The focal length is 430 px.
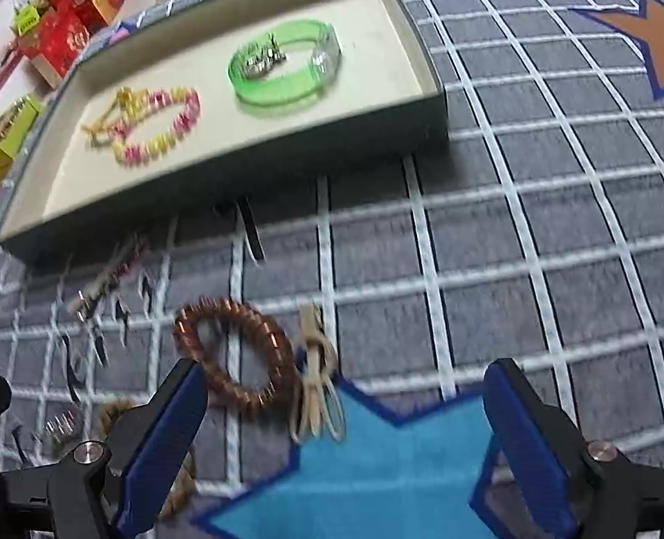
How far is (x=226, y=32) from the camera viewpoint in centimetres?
31.2

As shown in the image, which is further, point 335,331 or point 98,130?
point 98,130

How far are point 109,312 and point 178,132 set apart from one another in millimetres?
122

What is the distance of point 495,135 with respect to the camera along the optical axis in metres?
0.20

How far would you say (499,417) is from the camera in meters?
0.10

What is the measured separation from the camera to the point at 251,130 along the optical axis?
23.8 cm

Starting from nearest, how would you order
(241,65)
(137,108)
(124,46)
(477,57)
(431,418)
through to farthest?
(431,418), (477,57), (241,65), (137,108), (124,46)

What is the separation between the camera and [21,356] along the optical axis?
21.4cm

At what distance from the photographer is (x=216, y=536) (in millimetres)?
143

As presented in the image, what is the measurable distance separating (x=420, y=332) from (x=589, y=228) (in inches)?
3.46

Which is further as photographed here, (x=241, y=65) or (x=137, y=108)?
(x=137, y=108)

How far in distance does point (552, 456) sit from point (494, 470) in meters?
0.07

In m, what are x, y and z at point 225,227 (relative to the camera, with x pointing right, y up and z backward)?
(-0.055, 0.021, -0.212)

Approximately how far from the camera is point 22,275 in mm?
248

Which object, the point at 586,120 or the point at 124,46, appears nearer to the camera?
the point at 586,120

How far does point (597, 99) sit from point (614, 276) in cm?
11.0

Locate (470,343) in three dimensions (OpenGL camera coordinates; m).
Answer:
(0.052, -0.028, -0.154)

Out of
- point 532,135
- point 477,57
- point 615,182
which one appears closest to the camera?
point 615,182

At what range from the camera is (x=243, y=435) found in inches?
6.31

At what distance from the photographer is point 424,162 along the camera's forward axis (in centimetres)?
19.8

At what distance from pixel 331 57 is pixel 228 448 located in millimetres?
225

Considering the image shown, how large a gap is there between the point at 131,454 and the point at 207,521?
0.10 m

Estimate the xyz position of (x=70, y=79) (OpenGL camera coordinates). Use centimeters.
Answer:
(-24.7, 17.5, -31.5)
